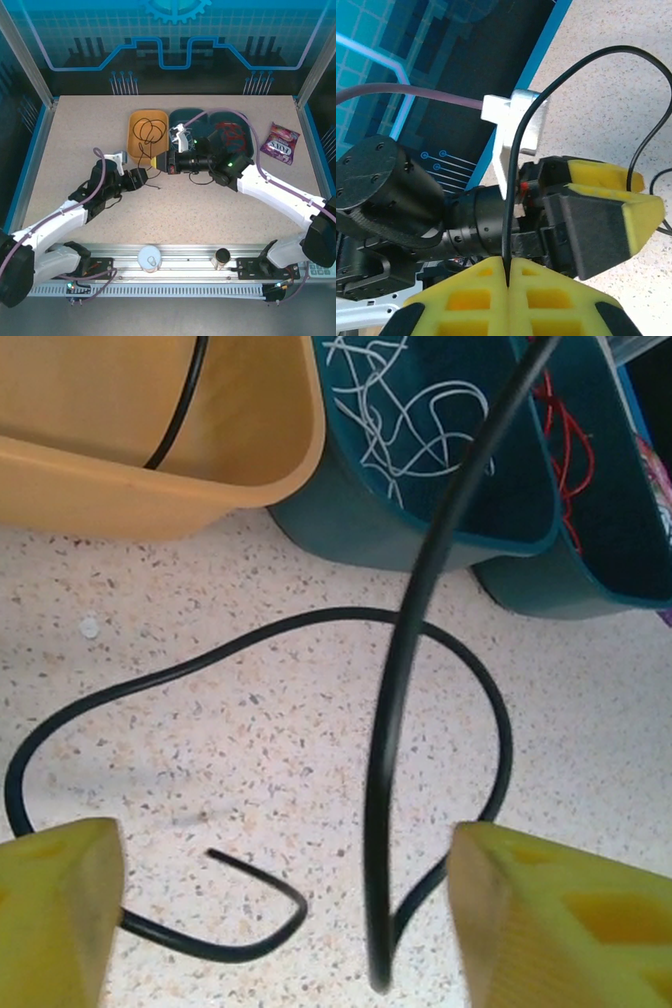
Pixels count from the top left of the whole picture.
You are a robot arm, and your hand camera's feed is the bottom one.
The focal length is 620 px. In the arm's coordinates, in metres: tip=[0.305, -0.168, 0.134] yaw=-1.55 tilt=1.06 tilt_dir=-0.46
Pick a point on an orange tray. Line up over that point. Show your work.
Orange tray: pixel (87, 488)
Where the gripper would land: (26, 872)
Error right in the image ≈ -0.018 m, ignoring height (the point only appears right of the landing spot because of the viewpoint)
Error up in the image ≈ 0.096 m
Image right, in the arm's axes = (cos(yaw), sin(yaw)) = (cos(-1.55), sin(-1.55)) = (0.021, -1.000)
Image up, in the arm's axes = (-sin(yaw), cos(yaw)) = (1.000, 0.021)
Move = error right · image right + error up · image up = -0.018 · (0.021, -1.000) + 0.096 · (1.000, 0.021) = (0.096, 0.020) m
New position = tip + move = (0.305, -0.168) + (0.096, 0.020) = (0.401, -0.148) m
Length of the move = √(0.096² + 0.020²) = 0.098 m
Lined up already (within 0.02 m)? 0.098 ≥ 0.02, so no
